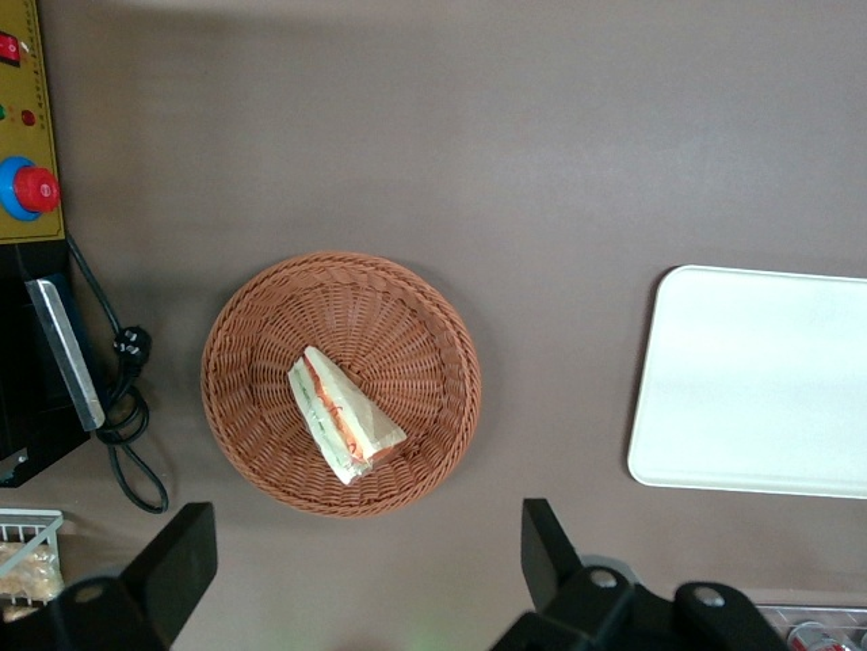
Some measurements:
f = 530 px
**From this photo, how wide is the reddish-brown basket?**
The width of the reddish-brown basket is 288 millimetres.

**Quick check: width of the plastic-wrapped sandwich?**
To fit around the plastic-wrapped sandwich, the fingers should spread 66 millimetres.

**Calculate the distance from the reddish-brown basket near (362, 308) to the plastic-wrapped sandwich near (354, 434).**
From the reddish-brown basket near (362, 308) to the plastic-wrapped sandwich near (354, 434) it is 140 millimetres.

